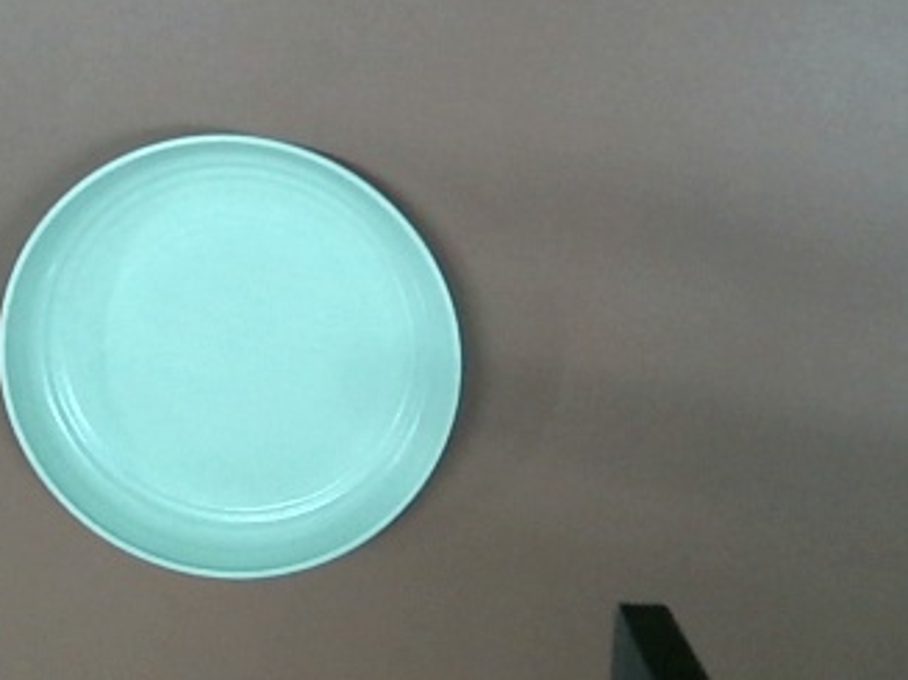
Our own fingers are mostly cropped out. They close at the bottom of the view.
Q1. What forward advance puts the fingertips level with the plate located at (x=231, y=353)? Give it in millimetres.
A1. The plate is 319 millimetres ahead.

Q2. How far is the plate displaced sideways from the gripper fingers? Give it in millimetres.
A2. Just about 51 millimetres to the left.

